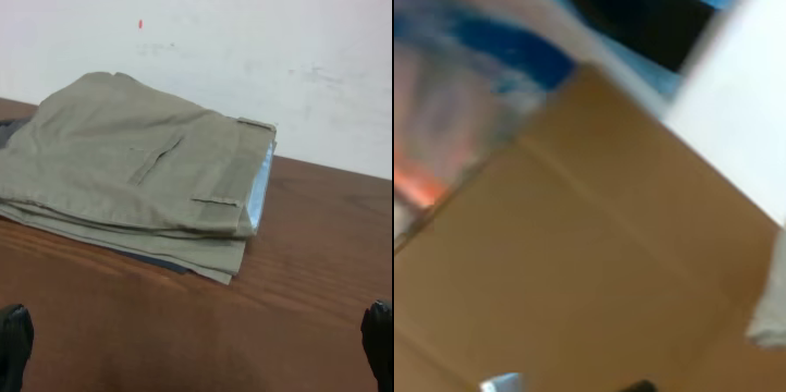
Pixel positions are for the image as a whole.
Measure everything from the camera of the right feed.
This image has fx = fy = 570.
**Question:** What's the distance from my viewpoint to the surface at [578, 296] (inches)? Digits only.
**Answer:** 41.1

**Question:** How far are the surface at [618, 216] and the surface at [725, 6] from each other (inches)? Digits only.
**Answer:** 17.2

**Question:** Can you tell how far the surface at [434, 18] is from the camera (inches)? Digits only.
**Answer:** 43.5

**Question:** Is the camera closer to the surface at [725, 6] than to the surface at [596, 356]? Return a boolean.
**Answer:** true

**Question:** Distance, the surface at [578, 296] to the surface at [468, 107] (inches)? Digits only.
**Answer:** 15.3

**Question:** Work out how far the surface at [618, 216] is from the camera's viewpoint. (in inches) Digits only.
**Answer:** 42.7

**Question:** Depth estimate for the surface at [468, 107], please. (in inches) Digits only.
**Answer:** 42.7

